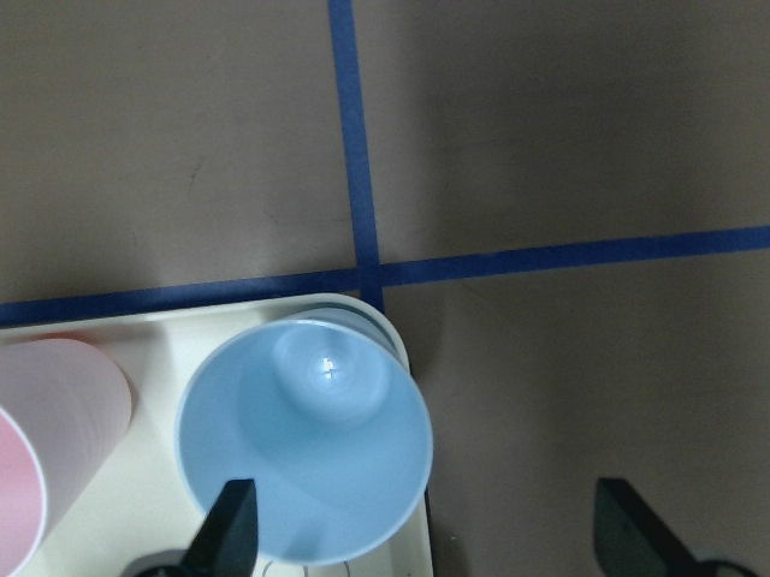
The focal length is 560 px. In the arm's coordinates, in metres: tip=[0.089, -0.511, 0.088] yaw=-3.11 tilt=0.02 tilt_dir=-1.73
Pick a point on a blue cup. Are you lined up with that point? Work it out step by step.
Blue cup: at (306, 408)
Going straight down, the gripper lands at: (428, 472)
Offset right in the image ≈ -0.049 m
Offset up in the image ≈ -0.002 m
Image right, in the arm's axes = (cos(yaw), sin(yaw)) = (cos(-3.11), sin(-3.11)) = (-1.000, -0.032)
Image up, in the arm's axes = (-sin(yaw), cos(yaw)) = (0.032, -1.000)
Move = offset right · image right + offset up · image up = -0.049 · (-1.000, -0.032) + (-0.002) · (0.032, -1.000) = (0.049, 0.004) m
Target = tip + move = (0.089, -0.511) + (0.049, 0.004) = (0.138, -0.507) m
Length of the move = √(0.049² + 0.004²) = 0.049 m
Lined up (within 0.02 m)? 0.049 ≥ 0.02, so no
